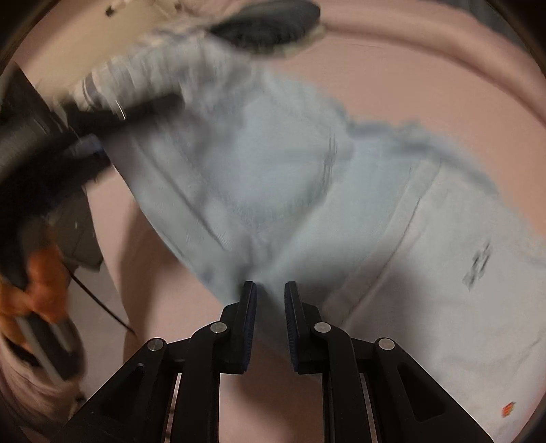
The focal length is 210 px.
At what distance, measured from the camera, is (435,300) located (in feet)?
0.331

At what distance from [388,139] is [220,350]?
17.5cm

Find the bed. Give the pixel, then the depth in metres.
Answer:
(427, 89), 0.164 metres

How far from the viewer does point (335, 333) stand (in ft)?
0.233

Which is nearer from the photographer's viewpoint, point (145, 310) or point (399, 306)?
point (399, 306)

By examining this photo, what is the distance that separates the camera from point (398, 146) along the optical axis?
0.133 meters

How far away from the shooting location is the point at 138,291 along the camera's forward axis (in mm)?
153

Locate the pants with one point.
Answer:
(273, 177)

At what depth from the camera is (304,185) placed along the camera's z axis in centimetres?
14.8

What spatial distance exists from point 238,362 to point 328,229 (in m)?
0.097

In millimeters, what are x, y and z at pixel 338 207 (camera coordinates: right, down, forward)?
(43, -15, 136)

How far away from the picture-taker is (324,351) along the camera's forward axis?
0.219ft

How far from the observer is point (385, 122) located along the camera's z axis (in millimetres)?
154

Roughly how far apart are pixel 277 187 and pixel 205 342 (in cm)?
11.6

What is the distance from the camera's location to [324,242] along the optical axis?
0.426ft

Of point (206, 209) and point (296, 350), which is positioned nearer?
point (296, 350)

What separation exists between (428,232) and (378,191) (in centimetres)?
4.6

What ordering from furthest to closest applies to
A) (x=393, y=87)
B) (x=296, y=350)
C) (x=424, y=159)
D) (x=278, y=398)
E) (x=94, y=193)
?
1. (x=94, y=193)
2. (x=393, y=87)
3. (x=424, y=159)
4. (x=278, y=398)
5. (x=296, y=350)

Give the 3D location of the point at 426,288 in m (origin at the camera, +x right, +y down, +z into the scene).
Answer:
(0.098, 0.037, 0.105)
